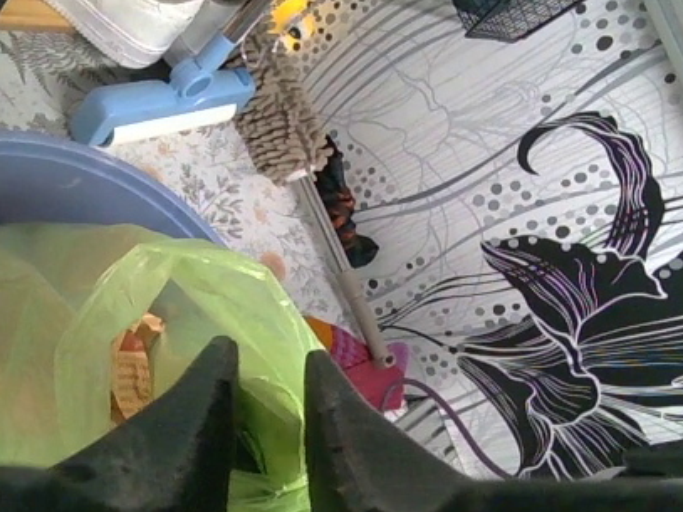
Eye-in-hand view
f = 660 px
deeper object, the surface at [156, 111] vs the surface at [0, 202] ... The surface at [156, 111].
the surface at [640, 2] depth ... 71.4cm.
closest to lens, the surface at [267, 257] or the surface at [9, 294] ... The surface at [9, 294].
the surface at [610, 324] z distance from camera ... 78.6cm.
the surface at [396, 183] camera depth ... 92.0cm.
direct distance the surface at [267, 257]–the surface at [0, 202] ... 49.2cm.
